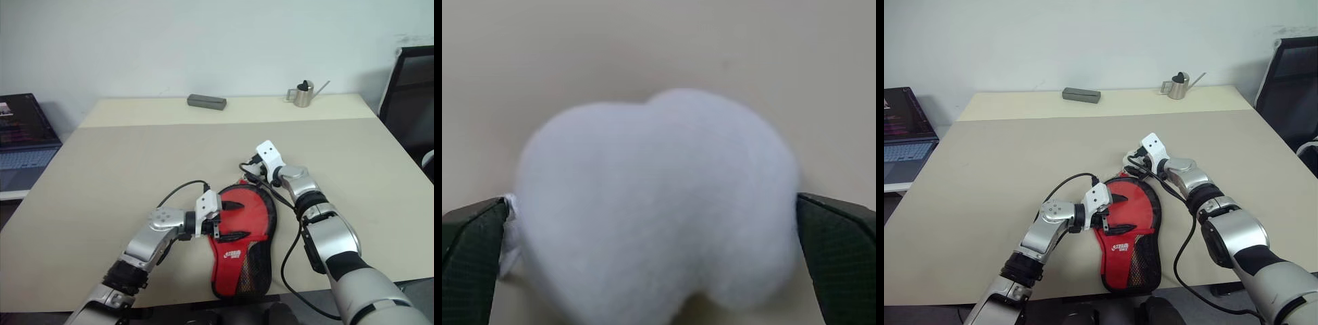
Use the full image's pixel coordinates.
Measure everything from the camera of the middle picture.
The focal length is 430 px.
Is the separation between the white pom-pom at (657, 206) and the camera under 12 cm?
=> Yes.
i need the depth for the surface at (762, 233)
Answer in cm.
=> Close to 9.1 cm.
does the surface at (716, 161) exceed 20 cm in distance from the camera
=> No.
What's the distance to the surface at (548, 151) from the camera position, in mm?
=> Roughly 91 mm from the viewpoint.
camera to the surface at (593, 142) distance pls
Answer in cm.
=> Roughly 8.9 cm from the viewpoint.
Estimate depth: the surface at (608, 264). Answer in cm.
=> Its depth is about 8.3 cm.
